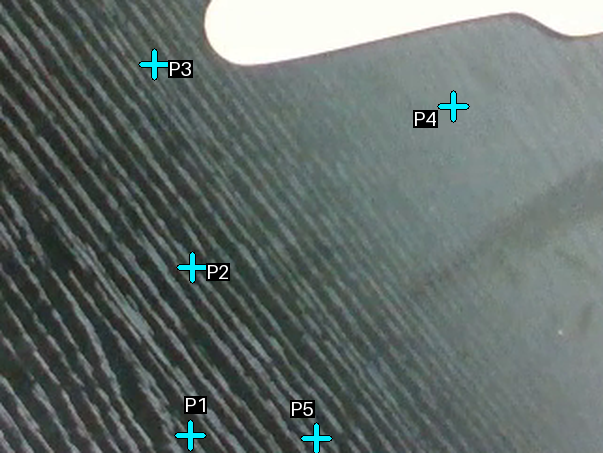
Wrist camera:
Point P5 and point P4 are 108 mm apart.
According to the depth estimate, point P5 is 325 mm from the camera.
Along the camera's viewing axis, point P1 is 317 mm out.
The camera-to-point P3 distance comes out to 327 mm.
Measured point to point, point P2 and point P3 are 59 mm apart.
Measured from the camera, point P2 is 323 mm away.
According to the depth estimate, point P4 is 345 mm from the camera.
